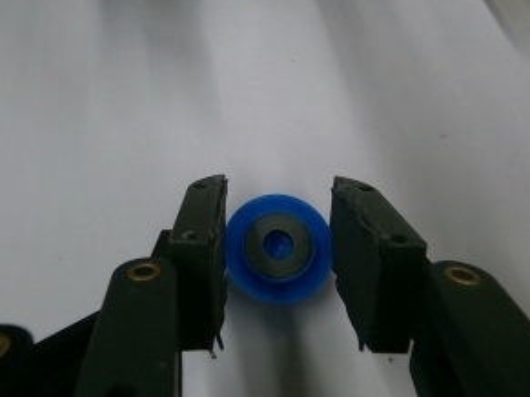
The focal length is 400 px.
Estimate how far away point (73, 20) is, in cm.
15.8
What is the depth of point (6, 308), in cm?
11.2
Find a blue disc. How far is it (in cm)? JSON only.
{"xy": [279, 235], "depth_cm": 8.8}
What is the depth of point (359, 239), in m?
0.08
